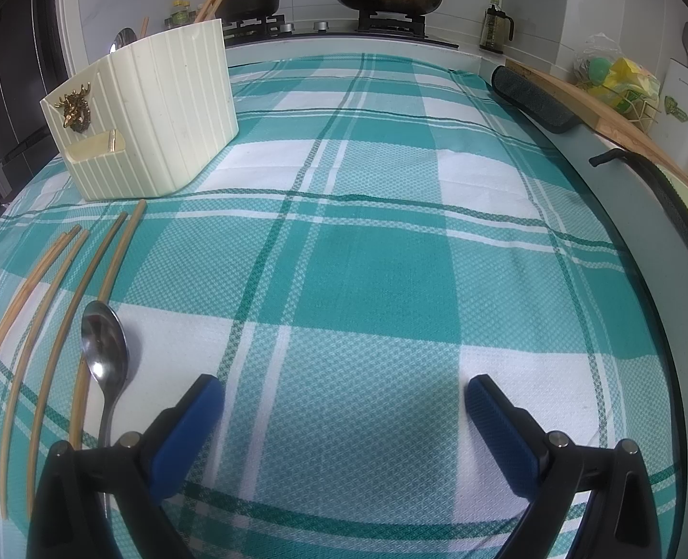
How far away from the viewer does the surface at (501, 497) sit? about 7.7 cm
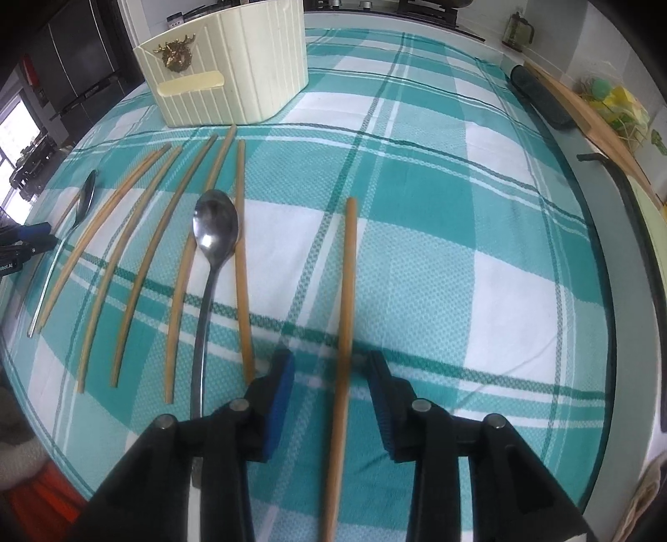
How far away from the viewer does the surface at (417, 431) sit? about 7.1 cm
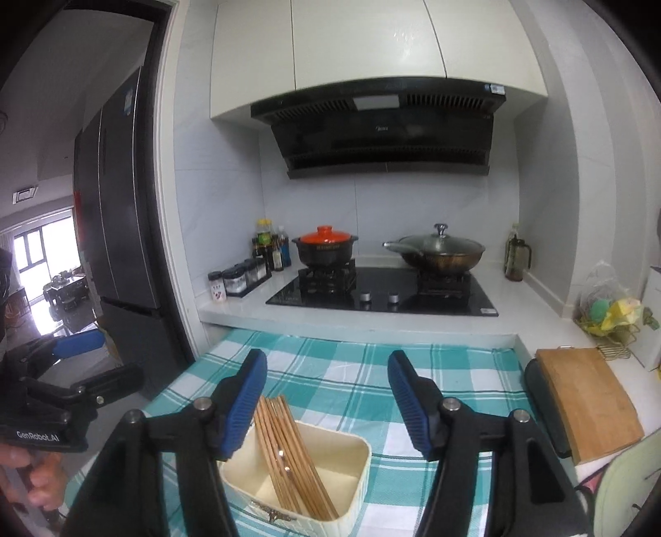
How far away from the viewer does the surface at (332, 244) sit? about 86.9 cm
